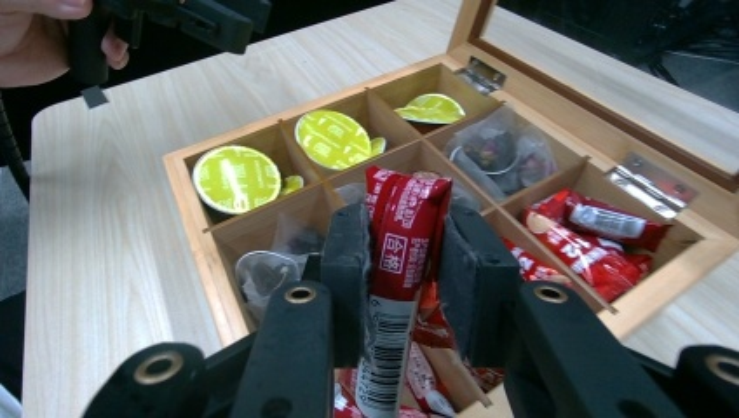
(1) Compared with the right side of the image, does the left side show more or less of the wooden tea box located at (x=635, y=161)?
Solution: less
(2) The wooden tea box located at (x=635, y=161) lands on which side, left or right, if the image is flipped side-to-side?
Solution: left
